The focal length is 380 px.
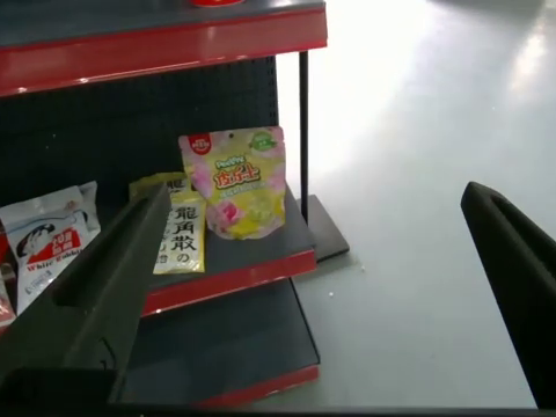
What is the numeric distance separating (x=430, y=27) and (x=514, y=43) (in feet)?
1.830

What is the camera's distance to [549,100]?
6.707 ft

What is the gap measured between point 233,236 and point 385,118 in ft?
4.737

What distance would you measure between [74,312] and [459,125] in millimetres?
2095

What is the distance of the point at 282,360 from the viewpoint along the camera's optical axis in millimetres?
993

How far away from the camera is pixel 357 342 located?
3.742ft

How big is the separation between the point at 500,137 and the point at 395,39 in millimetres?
1067

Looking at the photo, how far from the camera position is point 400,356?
43.99 inches

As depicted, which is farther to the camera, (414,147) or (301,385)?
(414,147)

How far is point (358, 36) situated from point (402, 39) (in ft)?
0.955

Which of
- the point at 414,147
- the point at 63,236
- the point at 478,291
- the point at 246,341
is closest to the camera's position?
the point at 63,236

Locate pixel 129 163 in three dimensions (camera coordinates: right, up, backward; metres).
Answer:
(-0.317, 0.095, -0.821)

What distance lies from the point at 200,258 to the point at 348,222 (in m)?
0.873

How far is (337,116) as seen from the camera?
1927 millimetres

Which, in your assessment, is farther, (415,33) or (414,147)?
(415,33)

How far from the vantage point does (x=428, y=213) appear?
1.496 meters

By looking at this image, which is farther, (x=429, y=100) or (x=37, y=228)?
(x=429, y=100)

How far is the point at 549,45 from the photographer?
2.470 metres

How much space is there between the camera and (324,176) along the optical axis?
1628 mm

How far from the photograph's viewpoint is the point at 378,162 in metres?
1.695

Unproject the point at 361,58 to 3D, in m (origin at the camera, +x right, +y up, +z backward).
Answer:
(0.521, 0.924, -2.326)

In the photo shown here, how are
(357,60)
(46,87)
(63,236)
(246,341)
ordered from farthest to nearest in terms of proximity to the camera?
(357,60) > (246,341) > (63,236) > (46,87)

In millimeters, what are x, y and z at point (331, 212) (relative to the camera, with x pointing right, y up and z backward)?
(214, -17, -1488)
